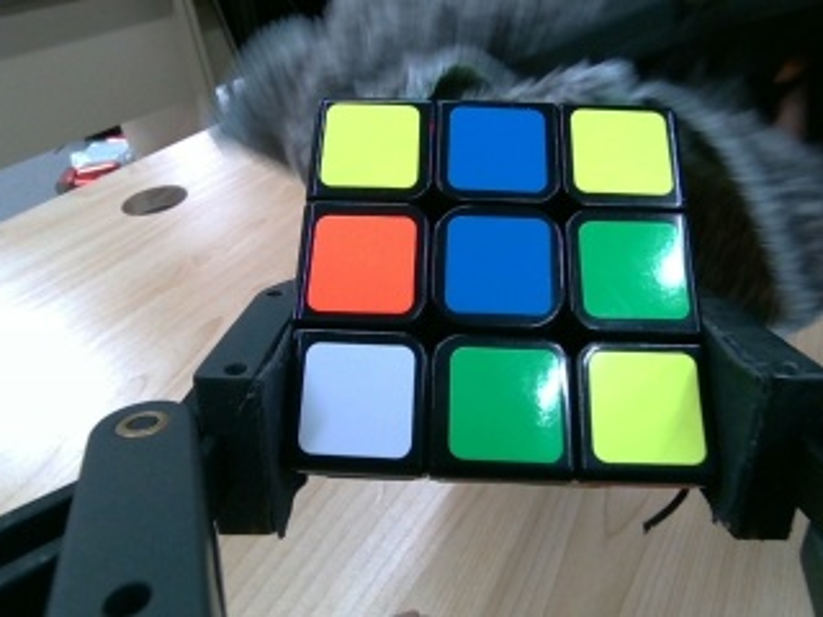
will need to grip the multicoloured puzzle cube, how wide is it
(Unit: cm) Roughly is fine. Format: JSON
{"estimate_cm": 6}
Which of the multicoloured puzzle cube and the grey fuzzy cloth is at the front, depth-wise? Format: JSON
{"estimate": "multicoloured puzzle cube"}
